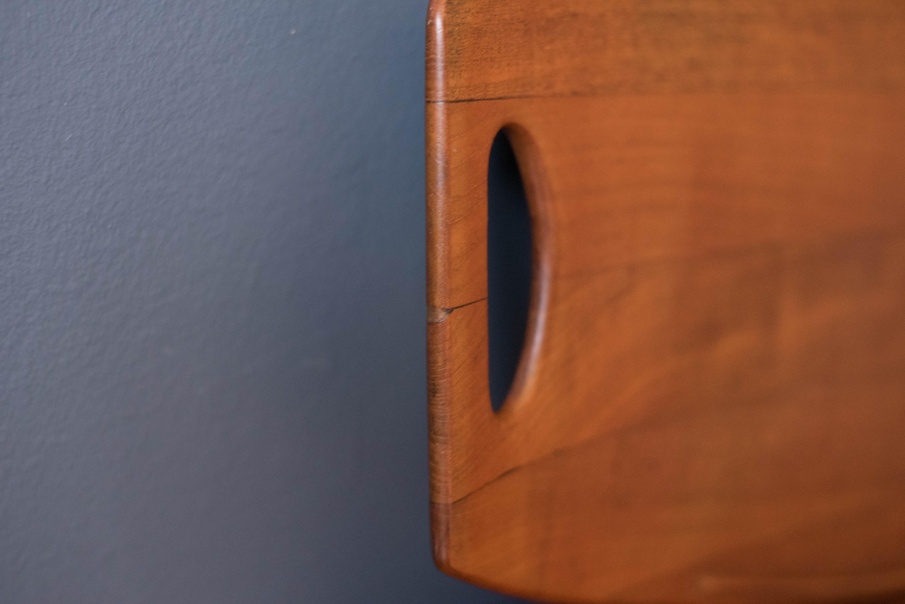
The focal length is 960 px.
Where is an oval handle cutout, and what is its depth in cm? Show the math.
Position in the image: (506, 266)
Edges: (498, 410), (503, 130)
Size in the image = √((503 − 498)² + (410 − 130)²) = 280 px
Actual size ≈ 10.2 cm
Depth = focal length × actual size ÷ size in the image = 960 × 10.2 ÷ 280 = 35.0 cm
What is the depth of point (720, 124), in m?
0.27
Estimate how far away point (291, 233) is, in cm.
32.6
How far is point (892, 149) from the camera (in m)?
0.28
